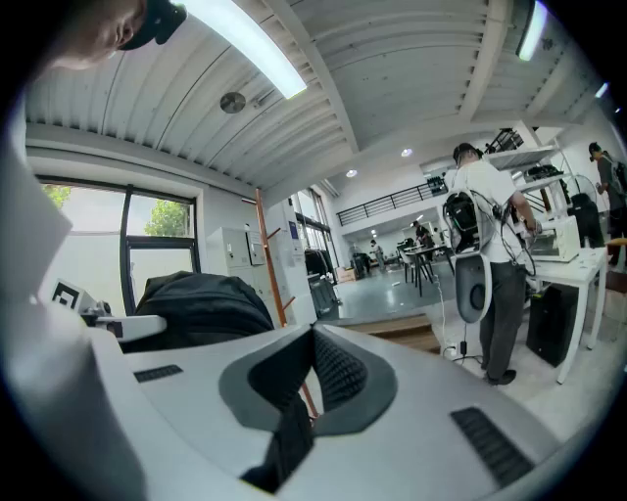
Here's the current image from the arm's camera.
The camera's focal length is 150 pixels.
The Euclidean distance from the rack at (267,254) to the backpack at (201,302) measures 1.9 feet.
The depth of the backpack at (201,302) is 0.6 feet.
The surface at (203,319) sits 0.6 feet from the camera.
From the viewpoint of this photo, the rack at (267,254) is 2.4 feet away.
The image puts the surface at (347,131) at a depth of 5.0 feet.
From where the picture was taken, the surface at (248,275) is about 5.2 feet away.
